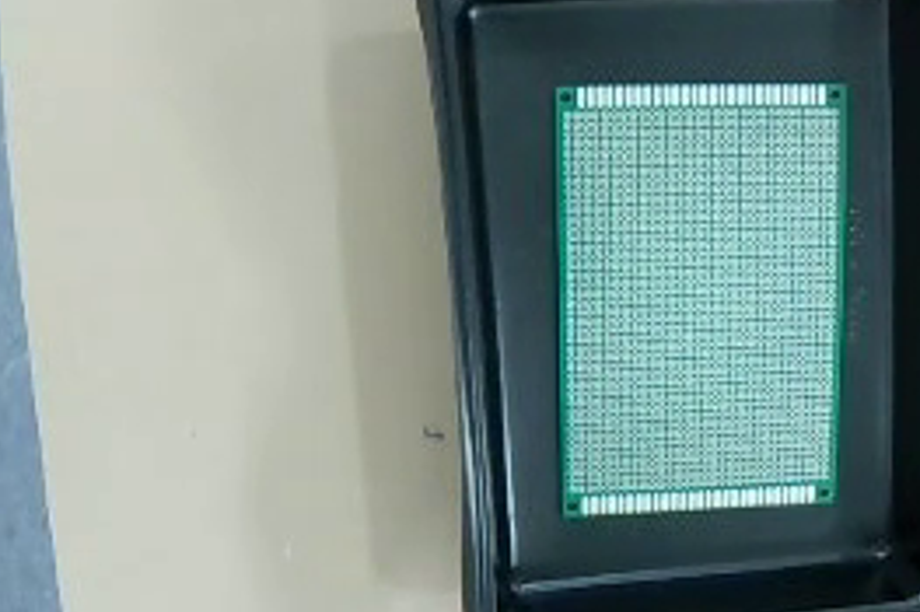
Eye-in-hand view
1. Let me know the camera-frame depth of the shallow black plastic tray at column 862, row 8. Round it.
About 12 in
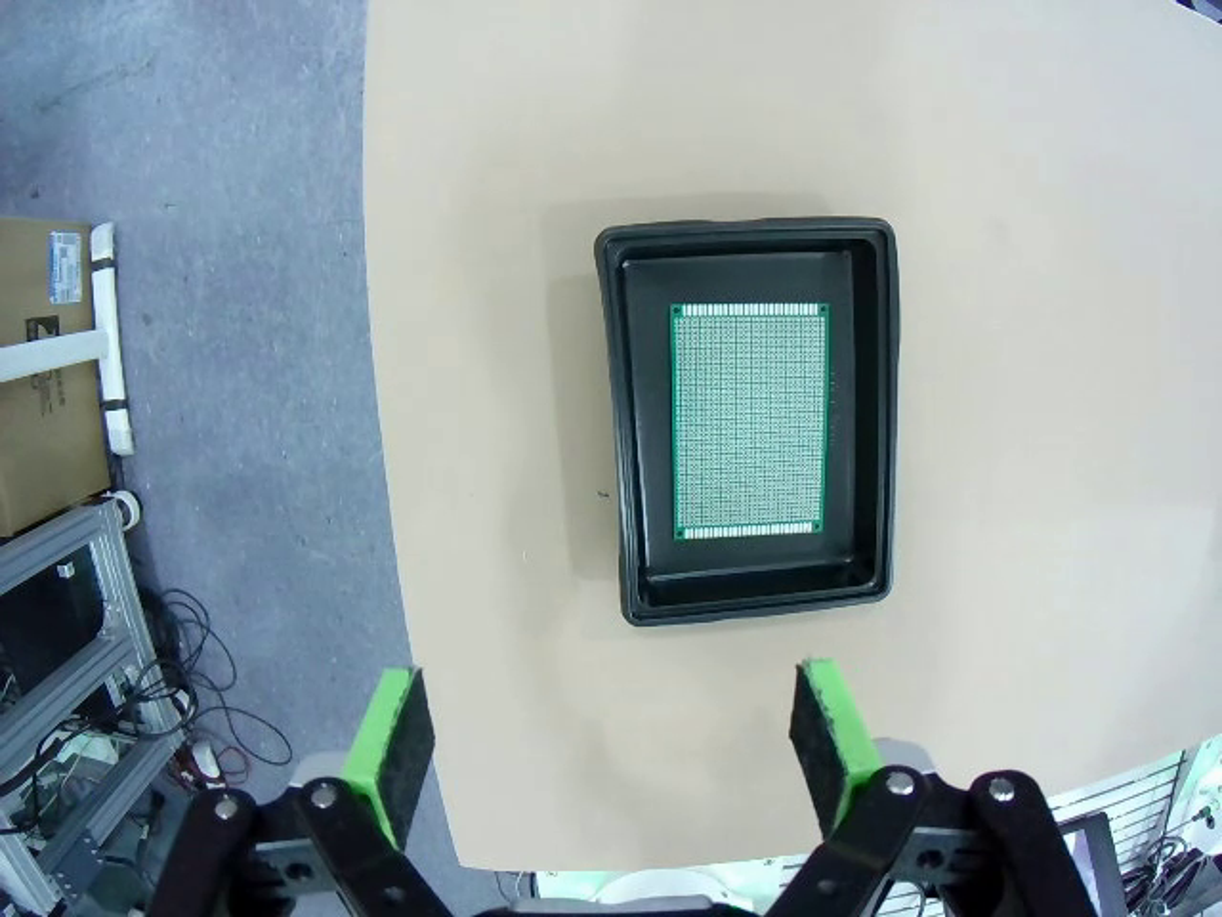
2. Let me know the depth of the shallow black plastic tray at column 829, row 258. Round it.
About 12 in
